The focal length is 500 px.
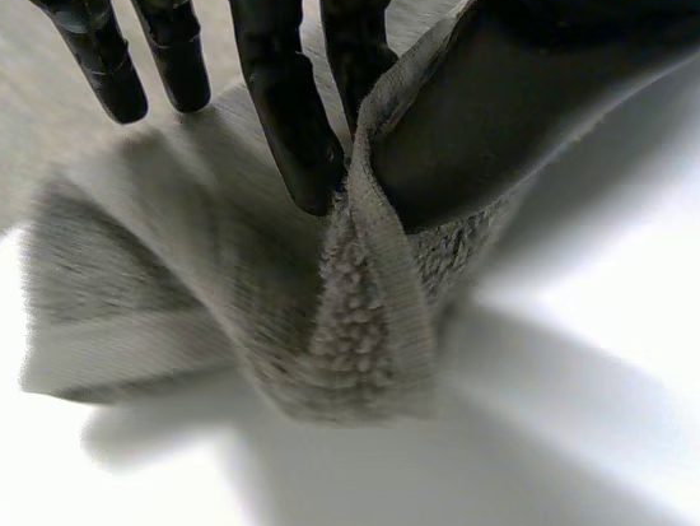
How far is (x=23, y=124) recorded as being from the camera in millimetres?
580

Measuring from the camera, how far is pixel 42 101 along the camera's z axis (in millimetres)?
585

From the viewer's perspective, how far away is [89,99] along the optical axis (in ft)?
2.012

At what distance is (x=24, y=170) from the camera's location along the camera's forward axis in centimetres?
59.3

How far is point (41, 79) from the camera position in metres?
0.580

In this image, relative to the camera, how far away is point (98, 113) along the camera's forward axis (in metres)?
0.623

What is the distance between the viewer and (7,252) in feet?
1.653
